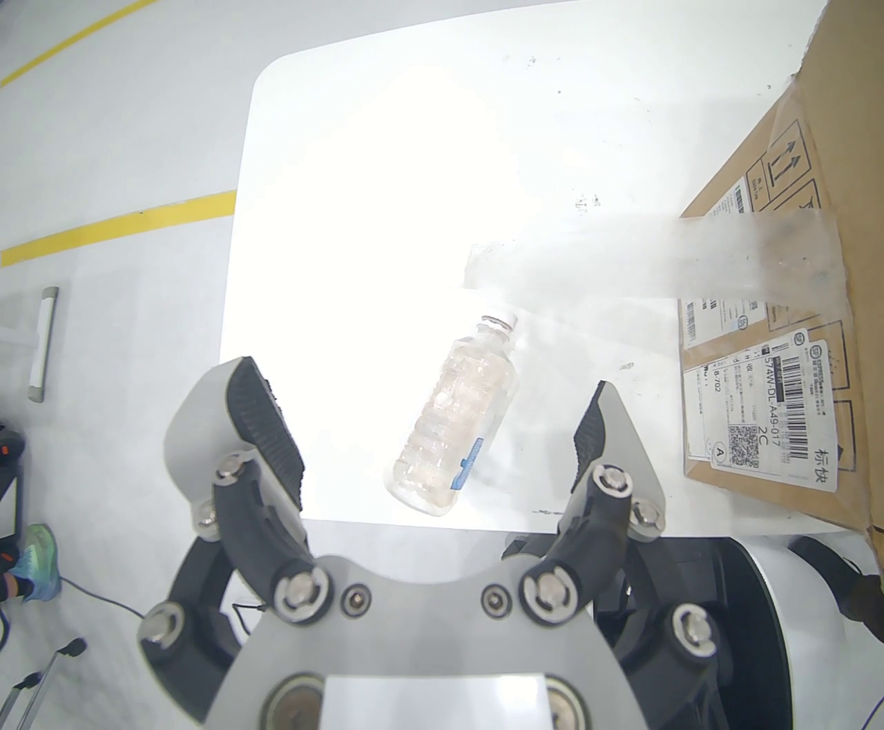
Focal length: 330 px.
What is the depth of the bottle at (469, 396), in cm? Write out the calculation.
Actual size ≈ 18.0 cm
Endpoints: (415, 508), (511, 312)
Size in the image = √((511 − 415)² + (508 − 312)²) = 218 px
Depth = focal length × actual size ÷ size in the image = 330 × 18.0 ÷ 218 = 27.2 cm
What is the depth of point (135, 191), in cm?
125.1
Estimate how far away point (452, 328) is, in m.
0.334
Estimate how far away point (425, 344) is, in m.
0.337
